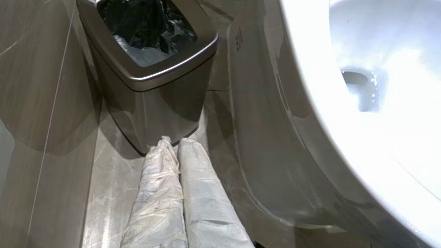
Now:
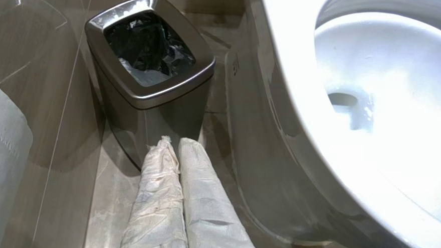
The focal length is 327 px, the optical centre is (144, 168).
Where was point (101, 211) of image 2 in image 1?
[100, 195]
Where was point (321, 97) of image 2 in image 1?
[334, 76]
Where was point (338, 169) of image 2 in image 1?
[352, 160]
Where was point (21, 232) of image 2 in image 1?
[14, 226]
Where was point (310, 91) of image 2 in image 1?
[323, 69]
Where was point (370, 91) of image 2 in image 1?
[383, 69]
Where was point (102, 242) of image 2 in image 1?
[101, 227]
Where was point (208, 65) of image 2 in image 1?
[210, 42]
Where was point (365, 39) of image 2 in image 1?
[382, 10]
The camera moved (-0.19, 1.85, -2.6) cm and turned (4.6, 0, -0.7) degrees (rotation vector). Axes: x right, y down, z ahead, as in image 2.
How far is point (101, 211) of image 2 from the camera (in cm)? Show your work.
In image 1: (100, 195)
Lens distortion: small
Corrected for the turn = (100, 195) rotated by (-4.6, 0, 0.7) degrees = (99, 221)
Parallax in y = 221 - 211 = 10 px
Pixels from centre = 221 - 168 = 53 px
Depth = (focal length * move down - pixels from centre * move ahead) / parallax = (327 * 1.85 - 53 * (-2.6)) / 10 = (604.95 - (-137.8)) / 10 = 742.75 / 10 = 74.3 cm
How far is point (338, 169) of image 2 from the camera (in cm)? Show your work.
In image 1: (352, 160)
Lens distortion: small
Corrected for the turn = (352, 160) rotated by (-4.6, 0, 0.7) degrees = (352, 189)
Parallax in y = 189 - 169 = 20 px
Pixels from centre = 189 - 168 = 21 px
Depth = (focal length * move down - pixels from centre * move ahead) / parallax = (327 * 1.85 - 21 * (-2.6)) / 20 = (604.95 - (-54.6)) / 20 = 659.55 / 20 = 33.0 cm
